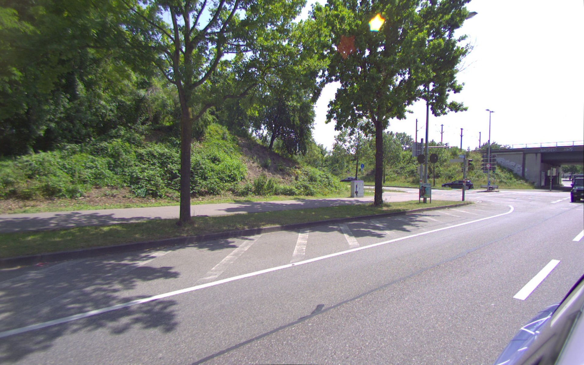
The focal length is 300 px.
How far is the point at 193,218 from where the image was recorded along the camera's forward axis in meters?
8.74

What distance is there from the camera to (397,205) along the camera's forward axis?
51.2ft

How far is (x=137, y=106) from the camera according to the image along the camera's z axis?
1814 centimetres

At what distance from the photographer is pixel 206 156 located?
1865 cm

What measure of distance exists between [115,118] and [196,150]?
5045 millimetres

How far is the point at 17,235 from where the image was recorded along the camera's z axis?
6.88 m

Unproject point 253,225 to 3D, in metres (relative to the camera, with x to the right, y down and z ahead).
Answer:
(-1.00, 1.31, 8.82)

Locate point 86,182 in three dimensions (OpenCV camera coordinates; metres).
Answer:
(-8.58, 0.13, 12.87)

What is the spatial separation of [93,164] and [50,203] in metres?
3.19

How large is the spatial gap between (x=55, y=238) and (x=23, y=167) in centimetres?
668

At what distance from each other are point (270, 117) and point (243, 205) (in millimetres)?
13204

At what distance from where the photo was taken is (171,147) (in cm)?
1781

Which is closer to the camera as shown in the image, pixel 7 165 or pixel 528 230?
pixel 528 230

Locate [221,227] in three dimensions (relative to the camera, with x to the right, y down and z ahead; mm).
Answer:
(-1815, 1286, 8236)

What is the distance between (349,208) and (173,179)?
352 inches

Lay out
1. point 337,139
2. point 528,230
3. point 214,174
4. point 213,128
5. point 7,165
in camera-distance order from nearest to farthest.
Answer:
point 528,230 → point 7,165 → point 214,174 → point 213,128 → point 337,139

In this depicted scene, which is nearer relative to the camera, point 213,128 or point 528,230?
point 528,230

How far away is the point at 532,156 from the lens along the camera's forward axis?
54665 millimetres

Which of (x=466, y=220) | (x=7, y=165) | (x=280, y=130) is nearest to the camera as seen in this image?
(x=466, y=220)

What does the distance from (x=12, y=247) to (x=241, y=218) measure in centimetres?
578

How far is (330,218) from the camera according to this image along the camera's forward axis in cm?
1083

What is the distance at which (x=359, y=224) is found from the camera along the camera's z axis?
10114mm

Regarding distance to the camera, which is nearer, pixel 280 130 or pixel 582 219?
pixel 582 219
